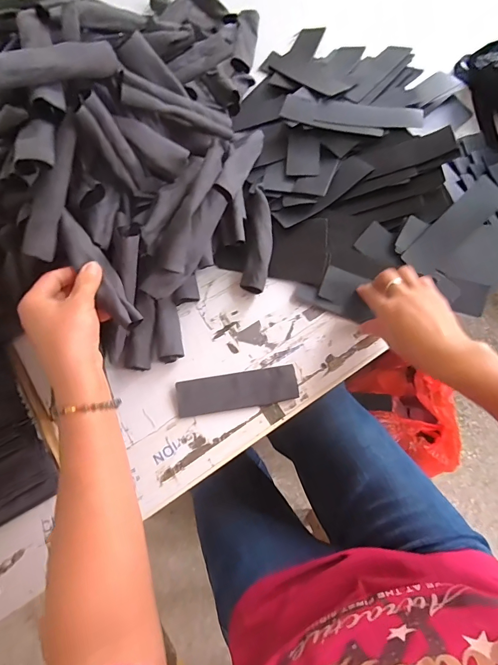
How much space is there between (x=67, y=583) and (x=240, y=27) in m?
0.810

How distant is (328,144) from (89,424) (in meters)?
0.490

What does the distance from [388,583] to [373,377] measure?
2.520 ft

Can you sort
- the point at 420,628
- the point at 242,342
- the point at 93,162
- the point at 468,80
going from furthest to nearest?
the point at 468,80 > the point at 242,342 > the point at 93,162 > the point at 420,628

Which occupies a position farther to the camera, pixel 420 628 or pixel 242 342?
pixel 242 342

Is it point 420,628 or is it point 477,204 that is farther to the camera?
point 477,204

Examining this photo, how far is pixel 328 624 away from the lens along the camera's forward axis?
32.1 centimetres

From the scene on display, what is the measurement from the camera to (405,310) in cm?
41.1

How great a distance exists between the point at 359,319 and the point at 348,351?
45 mm

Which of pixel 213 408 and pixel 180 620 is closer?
pixel 213 408

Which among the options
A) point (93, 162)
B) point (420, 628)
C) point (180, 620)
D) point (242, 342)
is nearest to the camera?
point (420, 628)

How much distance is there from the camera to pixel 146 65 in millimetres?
454

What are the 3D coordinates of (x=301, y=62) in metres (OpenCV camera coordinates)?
(0.088, -0.449, 0.635)

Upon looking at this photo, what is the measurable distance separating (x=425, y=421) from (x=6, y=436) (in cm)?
103.3

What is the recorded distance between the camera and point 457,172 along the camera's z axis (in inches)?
21.39

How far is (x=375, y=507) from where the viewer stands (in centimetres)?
47.5

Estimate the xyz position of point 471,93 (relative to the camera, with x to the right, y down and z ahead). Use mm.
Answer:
(354, -380, 607)

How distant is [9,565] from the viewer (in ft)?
1.351

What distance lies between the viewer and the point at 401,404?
1086 mm

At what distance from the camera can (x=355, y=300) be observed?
500 mm

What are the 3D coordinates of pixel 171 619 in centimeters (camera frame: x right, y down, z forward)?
(-22.3, 82.0, 106.1)

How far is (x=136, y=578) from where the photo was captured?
30.1 cm

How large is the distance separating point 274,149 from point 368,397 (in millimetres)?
782
